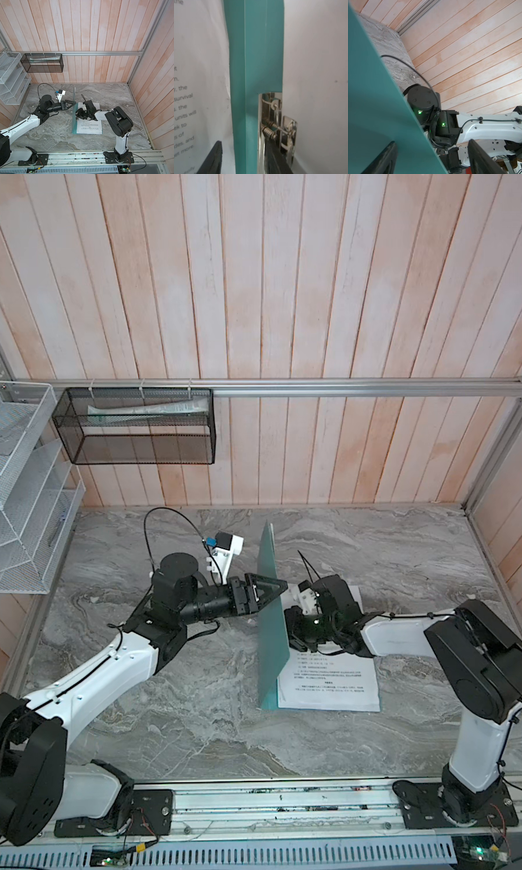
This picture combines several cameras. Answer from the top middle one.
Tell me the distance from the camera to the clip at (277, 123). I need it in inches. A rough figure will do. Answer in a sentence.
The clip at (277, 123) lies at roughly 4 inches from the camera.

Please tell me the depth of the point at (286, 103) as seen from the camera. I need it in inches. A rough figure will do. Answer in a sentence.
The camera is separated from the point at (286, 103) by 4 inches.

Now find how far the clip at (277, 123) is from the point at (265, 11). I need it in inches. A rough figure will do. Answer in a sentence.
The estimated distance from the clip at (277, 123) to the point at (265, 11) is 3 inches.

